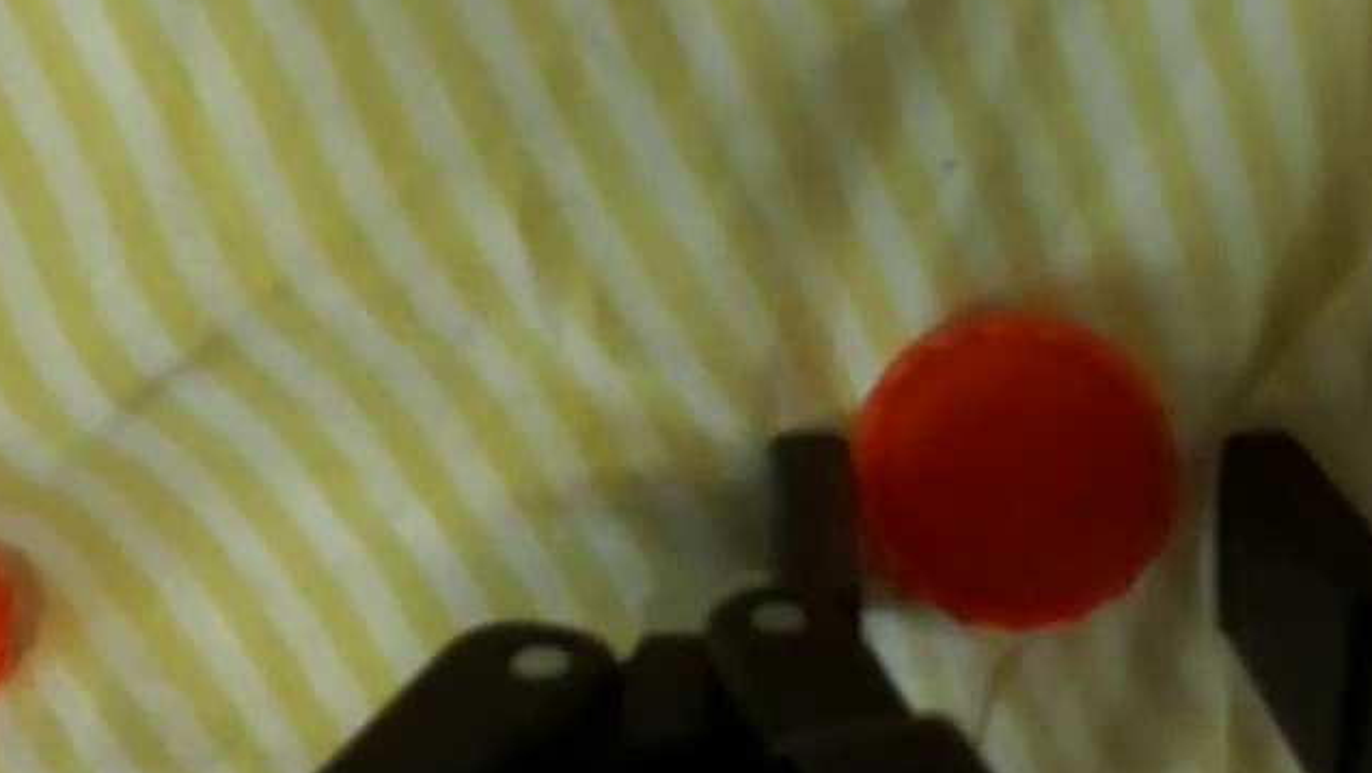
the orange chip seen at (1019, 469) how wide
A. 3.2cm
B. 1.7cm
A. 3.2cm
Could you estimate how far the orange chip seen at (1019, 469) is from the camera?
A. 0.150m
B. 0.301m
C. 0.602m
A. 0.150m
